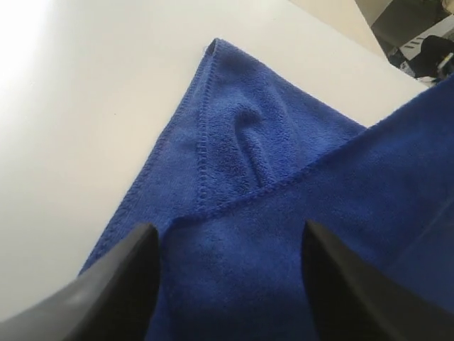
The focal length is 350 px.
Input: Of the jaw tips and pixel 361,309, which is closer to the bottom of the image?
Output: Pixel 361,309 is nearer the bottom of the image than the jaw tips.
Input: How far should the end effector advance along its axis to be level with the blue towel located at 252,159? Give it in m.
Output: 0.115 metres ahead.
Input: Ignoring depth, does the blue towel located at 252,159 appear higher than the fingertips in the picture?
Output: Yes.
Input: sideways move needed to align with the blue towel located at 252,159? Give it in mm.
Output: About 16 millimetres right, I think.
